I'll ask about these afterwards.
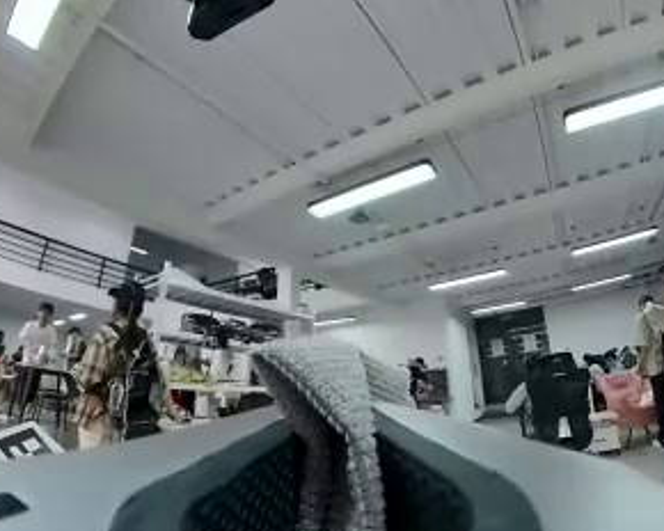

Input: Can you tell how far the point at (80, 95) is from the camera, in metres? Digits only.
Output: 2.12
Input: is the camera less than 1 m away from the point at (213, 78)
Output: No.
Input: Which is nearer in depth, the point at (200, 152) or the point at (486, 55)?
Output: point at (486, 55)
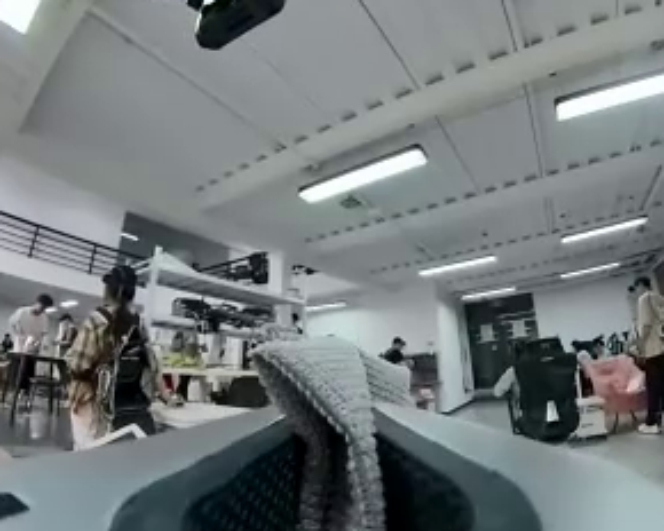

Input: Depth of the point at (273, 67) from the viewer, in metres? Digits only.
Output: 2.16
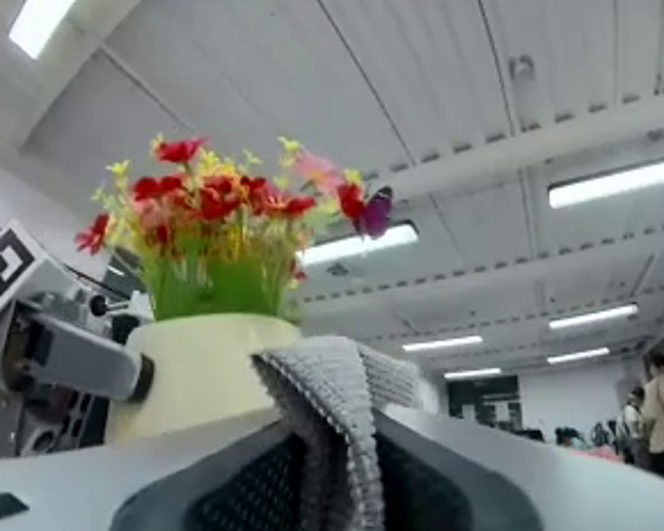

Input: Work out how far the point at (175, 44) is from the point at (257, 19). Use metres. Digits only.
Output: 0.55
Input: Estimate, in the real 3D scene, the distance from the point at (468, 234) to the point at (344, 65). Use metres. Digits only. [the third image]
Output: 2.17
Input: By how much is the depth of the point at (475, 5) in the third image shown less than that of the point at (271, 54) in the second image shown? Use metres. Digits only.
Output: 0.61
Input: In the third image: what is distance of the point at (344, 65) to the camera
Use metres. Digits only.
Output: 1.83
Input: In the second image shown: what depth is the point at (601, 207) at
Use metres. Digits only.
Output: 4.22
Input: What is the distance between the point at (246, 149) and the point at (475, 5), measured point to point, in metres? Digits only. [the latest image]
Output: 1.83
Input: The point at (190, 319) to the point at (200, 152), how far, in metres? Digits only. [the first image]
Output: 1.61
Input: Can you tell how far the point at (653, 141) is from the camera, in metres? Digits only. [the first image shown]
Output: 2.59
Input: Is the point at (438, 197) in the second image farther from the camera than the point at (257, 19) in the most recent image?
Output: Yes.
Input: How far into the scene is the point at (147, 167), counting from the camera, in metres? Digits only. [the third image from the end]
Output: 3.09
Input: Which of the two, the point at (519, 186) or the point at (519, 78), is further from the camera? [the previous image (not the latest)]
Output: point at (519, 186)
